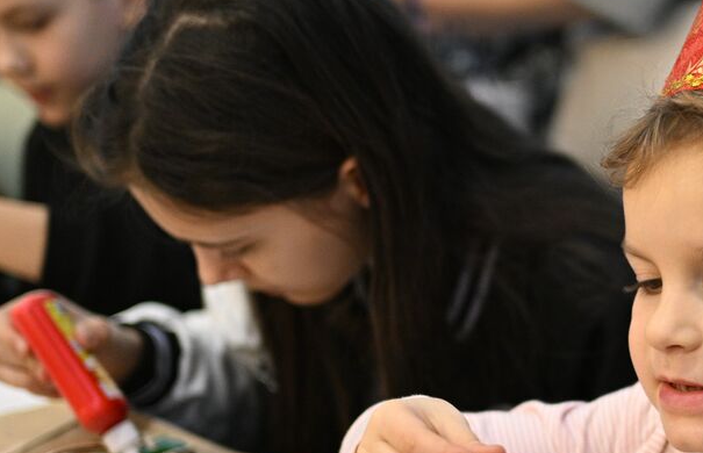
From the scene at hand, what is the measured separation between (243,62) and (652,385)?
2.22ft

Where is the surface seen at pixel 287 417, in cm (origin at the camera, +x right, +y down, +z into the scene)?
(-8, 24, 181)

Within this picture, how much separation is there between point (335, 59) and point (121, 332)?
45 centimetres

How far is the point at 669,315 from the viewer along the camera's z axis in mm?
964

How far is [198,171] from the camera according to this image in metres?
1.52

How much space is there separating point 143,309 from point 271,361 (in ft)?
0.75

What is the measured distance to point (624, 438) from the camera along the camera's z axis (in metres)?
1.21

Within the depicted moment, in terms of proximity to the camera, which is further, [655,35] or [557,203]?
[655,35]

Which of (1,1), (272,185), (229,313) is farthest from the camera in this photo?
(1,1)

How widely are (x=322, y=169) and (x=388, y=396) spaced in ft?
0.93

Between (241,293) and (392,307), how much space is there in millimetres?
379

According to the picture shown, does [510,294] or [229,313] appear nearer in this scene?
[510,294]

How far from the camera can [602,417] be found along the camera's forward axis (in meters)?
1.23

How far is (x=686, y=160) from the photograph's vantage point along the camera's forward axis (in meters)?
0.98

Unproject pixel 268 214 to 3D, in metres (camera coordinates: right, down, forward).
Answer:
(-0.09, -0.01, 1.55)

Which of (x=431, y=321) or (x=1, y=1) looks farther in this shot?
(x=1, y=1)

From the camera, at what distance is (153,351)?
1.81m

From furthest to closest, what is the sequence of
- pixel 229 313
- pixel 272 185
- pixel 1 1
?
pixel 1 1 → pixel 229 313 → pixel 272 185

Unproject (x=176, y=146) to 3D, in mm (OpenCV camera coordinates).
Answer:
(-178, -80, 1527)

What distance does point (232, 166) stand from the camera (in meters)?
1.52

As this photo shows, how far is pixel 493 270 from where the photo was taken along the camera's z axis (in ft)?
5.37

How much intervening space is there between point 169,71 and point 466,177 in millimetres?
351

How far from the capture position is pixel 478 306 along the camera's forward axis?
1632 mm
